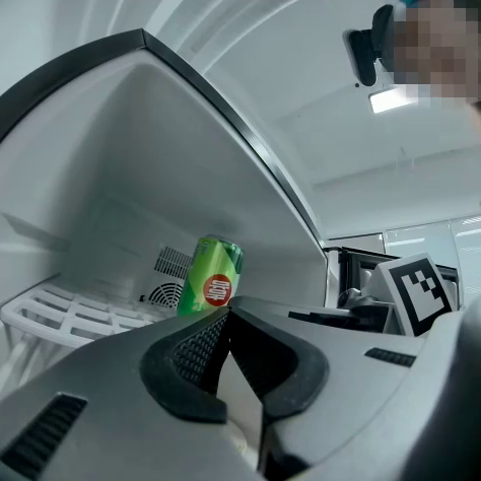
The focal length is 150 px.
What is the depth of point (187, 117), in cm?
9.0
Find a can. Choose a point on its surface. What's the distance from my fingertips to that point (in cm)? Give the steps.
Where the fingertips would meet: pixel (239, 300), depth ~ 11.0 cm
Can: pixel (211, 275), depth ~ 16.2 cm
Ahead = object depth - fingertip depth = 16.2 - 11.0 = 5.2 cm
Right of the fingertips ~ -2.7 cm
Down from the fingertips ~ -0.5 cm
Distance = sqrt(ahead**2 + right**2 + down**2) = sqrt(5.2**2 + (-2.7)**2 + (-0.5)**2) = 5.9 cm
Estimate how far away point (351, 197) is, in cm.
213.9
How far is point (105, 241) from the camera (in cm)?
19.4
